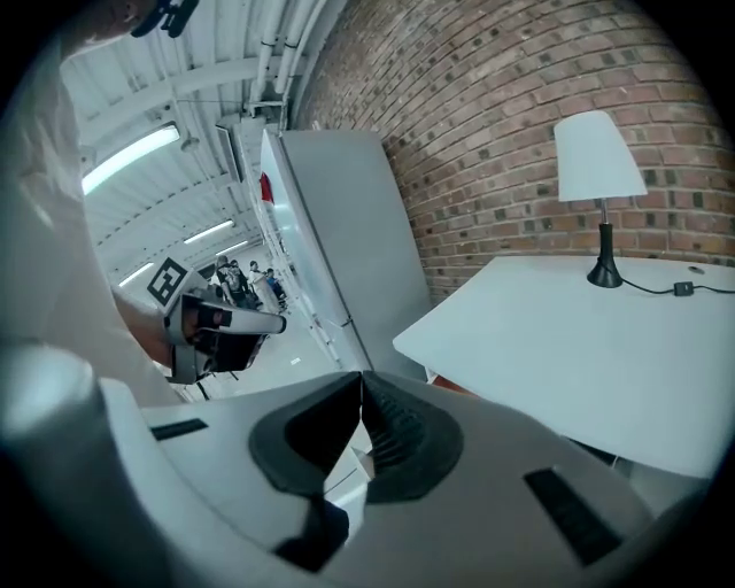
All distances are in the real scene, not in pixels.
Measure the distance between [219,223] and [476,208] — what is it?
455.3 cm

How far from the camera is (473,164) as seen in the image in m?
0.524

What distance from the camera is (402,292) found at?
2.821 feet

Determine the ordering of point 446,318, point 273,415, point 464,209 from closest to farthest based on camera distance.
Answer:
point 273,415 → point 446,318 → point 464,209

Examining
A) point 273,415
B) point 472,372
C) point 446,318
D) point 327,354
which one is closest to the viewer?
point 273,415

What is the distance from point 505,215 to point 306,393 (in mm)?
784

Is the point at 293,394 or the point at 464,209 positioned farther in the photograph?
the point at 464,209

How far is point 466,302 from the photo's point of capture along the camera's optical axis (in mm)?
417

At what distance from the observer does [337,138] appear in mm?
630

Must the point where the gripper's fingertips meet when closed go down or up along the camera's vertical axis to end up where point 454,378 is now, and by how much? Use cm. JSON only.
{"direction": "down", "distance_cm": 8.9}

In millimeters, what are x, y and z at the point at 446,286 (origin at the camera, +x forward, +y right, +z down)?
(921, 453, -10)

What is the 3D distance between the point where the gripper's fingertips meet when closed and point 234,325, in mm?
163

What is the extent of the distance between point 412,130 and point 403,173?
225mm

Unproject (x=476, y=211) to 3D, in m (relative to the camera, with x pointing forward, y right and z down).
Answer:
(0.612, 0.457, -0.315)

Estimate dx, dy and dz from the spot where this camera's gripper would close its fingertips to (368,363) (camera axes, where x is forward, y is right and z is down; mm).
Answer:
(675, 20, 302)

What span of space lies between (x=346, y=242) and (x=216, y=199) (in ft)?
12.251

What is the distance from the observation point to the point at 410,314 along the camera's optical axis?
897 mm

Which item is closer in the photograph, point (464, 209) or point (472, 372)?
point (472, 372)

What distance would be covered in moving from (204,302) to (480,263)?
0.898 meters

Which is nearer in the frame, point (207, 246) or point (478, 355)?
point (478, 355)

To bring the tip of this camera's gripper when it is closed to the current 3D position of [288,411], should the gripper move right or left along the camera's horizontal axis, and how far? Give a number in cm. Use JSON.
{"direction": "left", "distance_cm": 2.4}

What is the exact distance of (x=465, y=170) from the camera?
1.844 ft

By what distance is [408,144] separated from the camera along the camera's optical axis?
0.694 meters

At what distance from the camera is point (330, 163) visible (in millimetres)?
628

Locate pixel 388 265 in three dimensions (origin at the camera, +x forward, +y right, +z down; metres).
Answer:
(0.807, 0.110, -0.106)

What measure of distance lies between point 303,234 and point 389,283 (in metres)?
0.437

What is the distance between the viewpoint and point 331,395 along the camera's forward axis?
78 millimetres
